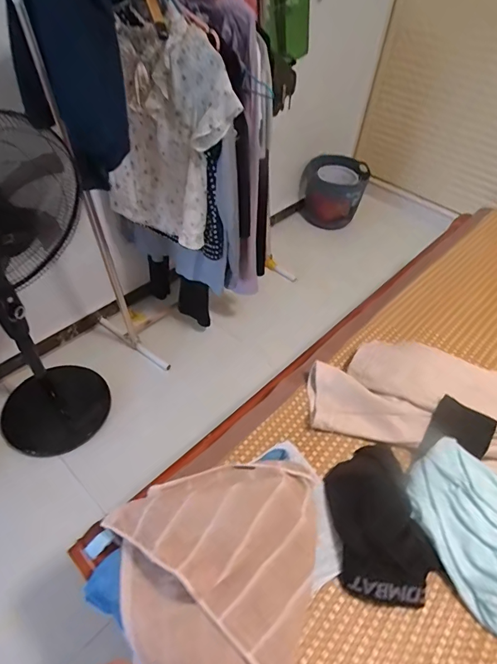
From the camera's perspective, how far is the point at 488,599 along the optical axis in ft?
2.086

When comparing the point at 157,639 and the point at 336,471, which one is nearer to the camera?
the point at 157,639

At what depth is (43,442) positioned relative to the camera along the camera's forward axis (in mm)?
1695

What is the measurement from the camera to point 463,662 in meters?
0.606

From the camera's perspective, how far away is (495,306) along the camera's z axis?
4.043ft

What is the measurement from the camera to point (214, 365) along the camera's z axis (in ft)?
6.866

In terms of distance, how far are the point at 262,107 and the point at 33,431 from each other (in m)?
1.529

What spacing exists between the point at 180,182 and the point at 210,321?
78.2 centimetres

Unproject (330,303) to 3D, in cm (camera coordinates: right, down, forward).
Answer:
(42.0, -14.4, 206.3)

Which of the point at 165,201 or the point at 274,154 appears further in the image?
the point at 274,154

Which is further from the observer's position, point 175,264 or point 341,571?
point 175,264

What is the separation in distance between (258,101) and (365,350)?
2.571 feet

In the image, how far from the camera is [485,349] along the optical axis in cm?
107.8

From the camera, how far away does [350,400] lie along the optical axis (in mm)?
903

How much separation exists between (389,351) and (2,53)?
1.127m

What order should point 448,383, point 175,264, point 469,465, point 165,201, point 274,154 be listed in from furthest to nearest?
point 274,154 → point 175,264 → point 165,201 → point 448,383 → point 469,465

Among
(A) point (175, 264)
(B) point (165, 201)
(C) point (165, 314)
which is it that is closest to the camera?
(B) point (165, 201)

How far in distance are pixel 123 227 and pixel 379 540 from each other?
1585mm

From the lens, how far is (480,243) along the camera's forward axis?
4.895 feet

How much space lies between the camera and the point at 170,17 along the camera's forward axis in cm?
95.6

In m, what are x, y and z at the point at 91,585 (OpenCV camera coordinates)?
(-0.281, 0.454, 0.723)

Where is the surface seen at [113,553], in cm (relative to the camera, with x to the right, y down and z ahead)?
(-24.1, 39.3, 71.8)

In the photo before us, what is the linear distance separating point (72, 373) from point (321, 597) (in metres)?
1.494
